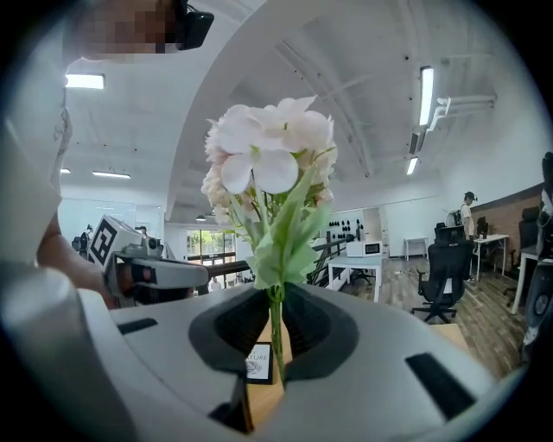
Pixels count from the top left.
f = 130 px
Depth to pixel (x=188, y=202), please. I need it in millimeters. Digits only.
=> 6270
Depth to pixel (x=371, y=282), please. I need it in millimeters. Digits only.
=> 2287
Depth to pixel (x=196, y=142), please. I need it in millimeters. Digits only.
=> 1021
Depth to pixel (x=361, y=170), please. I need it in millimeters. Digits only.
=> 4250
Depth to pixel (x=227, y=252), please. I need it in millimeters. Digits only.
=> 8450
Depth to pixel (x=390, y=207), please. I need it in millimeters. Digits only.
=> 3978
